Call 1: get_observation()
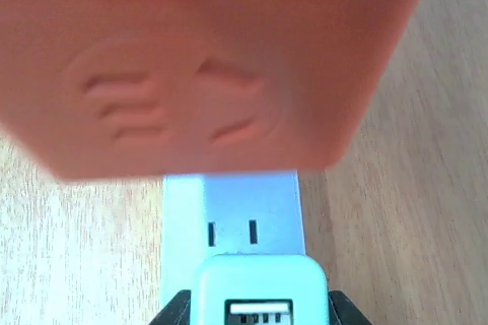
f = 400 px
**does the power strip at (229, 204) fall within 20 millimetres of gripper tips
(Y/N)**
N.

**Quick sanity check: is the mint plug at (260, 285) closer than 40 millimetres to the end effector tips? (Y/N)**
Y.

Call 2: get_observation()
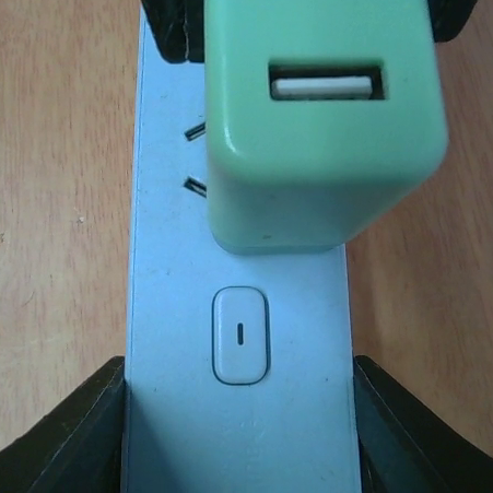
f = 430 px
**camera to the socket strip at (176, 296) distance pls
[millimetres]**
84

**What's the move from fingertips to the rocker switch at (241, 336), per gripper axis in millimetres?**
0 right; 18 up; 7 back

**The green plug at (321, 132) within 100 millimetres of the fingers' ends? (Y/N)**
Y.

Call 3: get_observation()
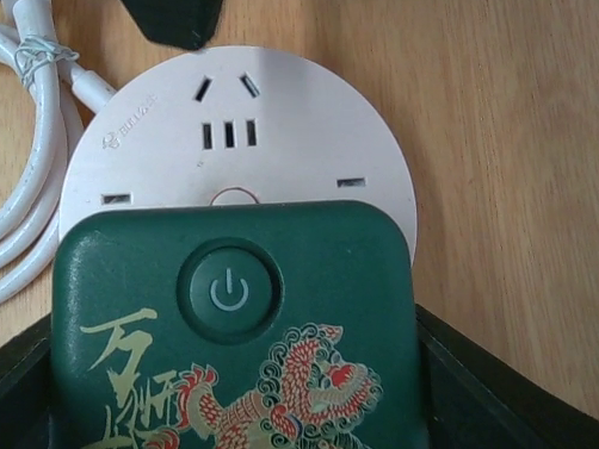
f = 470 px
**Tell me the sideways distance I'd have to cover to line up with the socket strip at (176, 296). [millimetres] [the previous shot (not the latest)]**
12 left

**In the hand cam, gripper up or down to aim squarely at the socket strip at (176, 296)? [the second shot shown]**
up

